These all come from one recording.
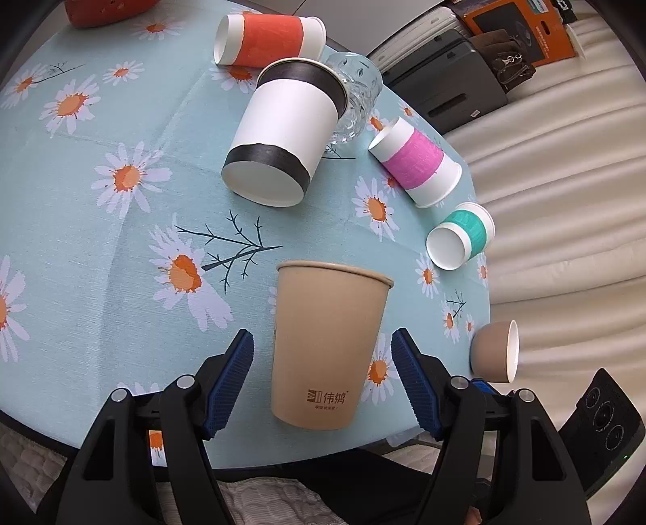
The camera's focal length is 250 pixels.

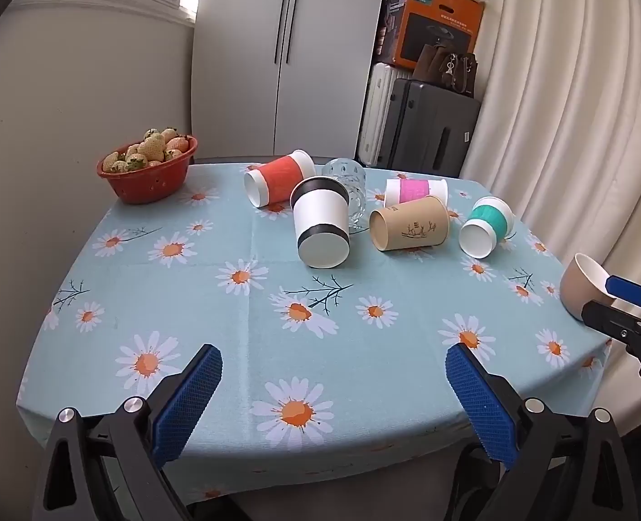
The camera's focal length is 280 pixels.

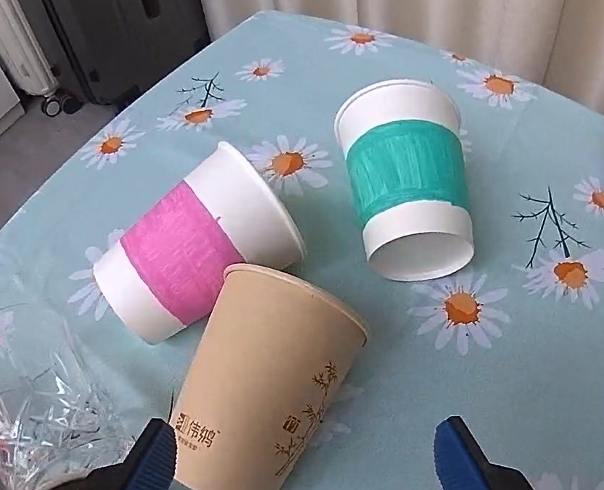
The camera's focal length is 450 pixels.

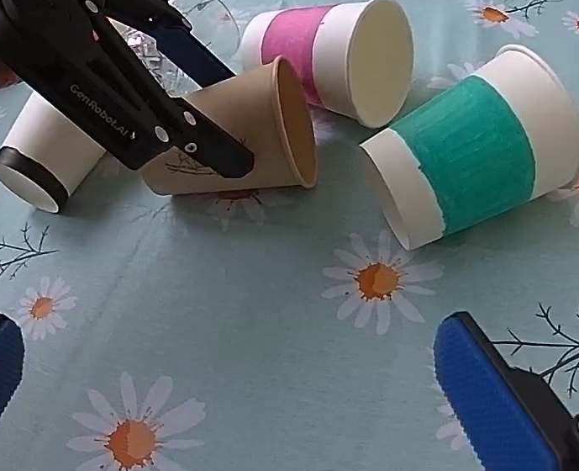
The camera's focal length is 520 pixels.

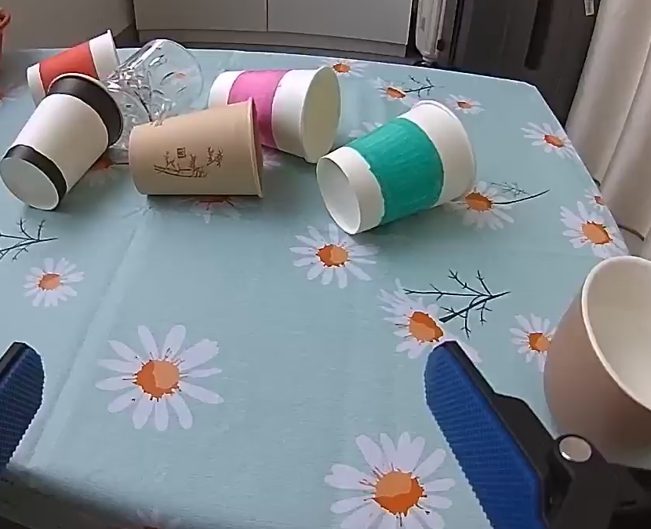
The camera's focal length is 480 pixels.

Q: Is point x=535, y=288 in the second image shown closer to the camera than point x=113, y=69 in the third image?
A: yes
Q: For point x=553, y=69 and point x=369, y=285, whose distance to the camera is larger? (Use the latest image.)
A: point x=553, y=69
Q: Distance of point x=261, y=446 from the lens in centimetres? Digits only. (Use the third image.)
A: 15
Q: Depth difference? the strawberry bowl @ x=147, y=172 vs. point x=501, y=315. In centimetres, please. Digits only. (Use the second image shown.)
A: 5
